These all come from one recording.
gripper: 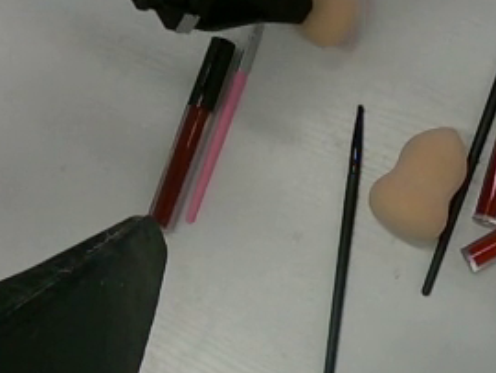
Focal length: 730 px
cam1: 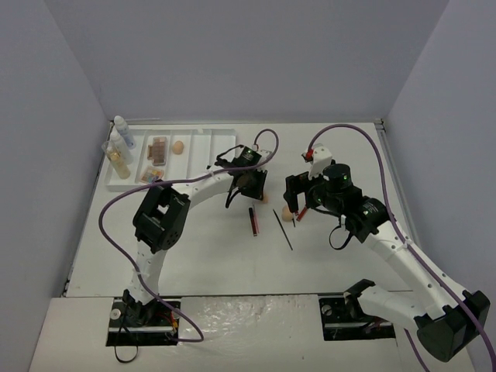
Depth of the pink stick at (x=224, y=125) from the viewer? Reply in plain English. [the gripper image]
That's 14.8 inches.
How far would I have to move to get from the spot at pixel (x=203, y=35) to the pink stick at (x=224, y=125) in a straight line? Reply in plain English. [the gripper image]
About 2.0 inches apart.
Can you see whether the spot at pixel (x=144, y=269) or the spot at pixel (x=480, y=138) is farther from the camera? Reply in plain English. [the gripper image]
The spot at pixel (x=480, y=138), I'd say.
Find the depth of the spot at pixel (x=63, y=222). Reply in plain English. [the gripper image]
About 15.4 inches from the camera.
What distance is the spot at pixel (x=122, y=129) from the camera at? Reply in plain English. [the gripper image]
Maybe 15.3 inches.
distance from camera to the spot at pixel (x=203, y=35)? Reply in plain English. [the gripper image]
It's about 15.2 inches away.
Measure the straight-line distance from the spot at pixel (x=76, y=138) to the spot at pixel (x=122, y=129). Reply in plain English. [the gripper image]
They're about 1.0 inches apart.
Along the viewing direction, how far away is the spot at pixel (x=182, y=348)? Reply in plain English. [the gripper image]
It's 14.5 inches away.
